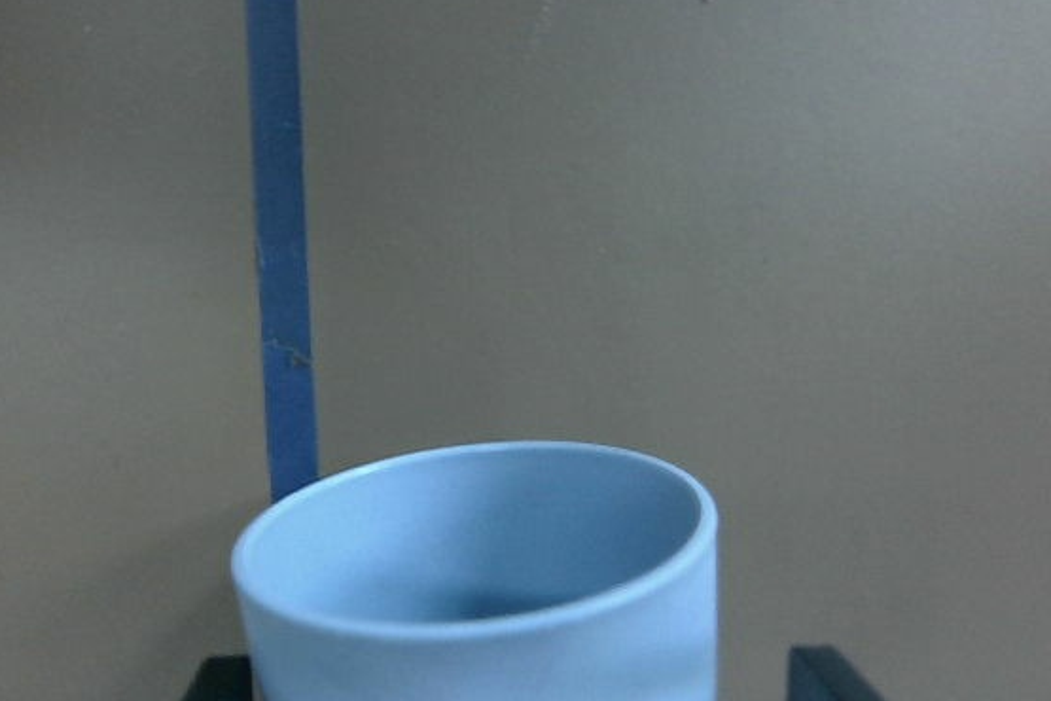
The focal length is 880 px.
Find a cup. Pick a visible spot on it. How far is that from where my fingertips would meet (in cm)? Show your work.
Where the fingertips would meet: at (514, 672), depth ≈ 16.0 cm
Cup: at (483, 656), depth ≈ 11.8 cm
Forward = object depth - fingertip depth = 11.8 - 16.0 = -4.2 cm
Right of the fingertips ≈ -0.7 cm
Down from the fingertips ≈ -1.8 cm
Distance = √(forward² + right² + down²) = √((-4.2)² + (-0.7)² + (-1.8)²) = 4.6 cm
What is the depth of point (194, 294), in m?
0.177
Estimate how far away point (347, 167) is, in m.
0.181
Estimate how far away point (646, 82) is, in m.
0.191
